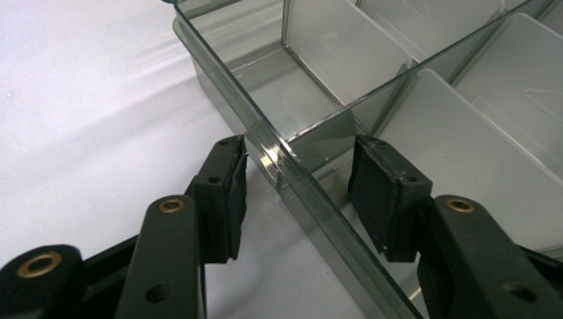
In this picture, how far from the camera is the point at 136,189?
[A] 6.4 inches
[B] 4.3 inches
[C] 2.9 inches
[B] 4.3 inches
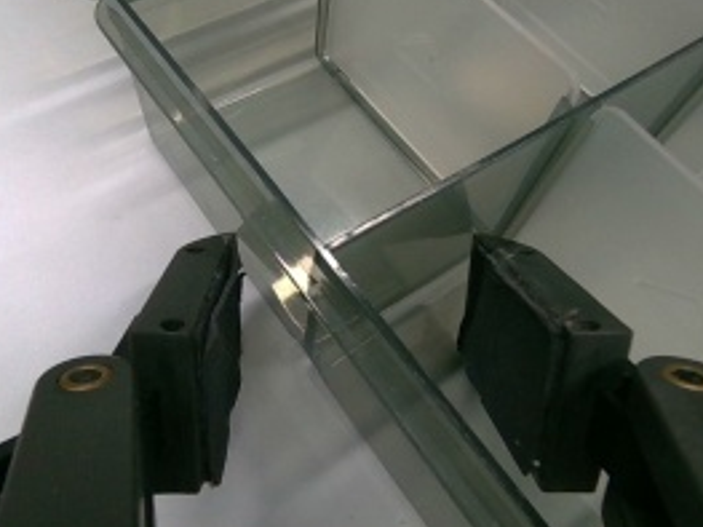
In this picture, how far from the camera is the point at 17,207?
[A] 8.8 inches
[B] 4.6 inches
[B] 4.6 inches
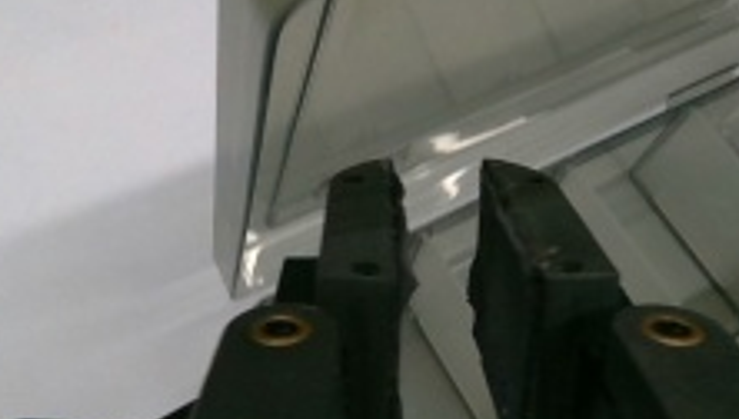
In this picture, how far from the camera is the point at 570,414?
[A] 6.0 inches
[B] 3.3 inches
[B] 3.3 inches
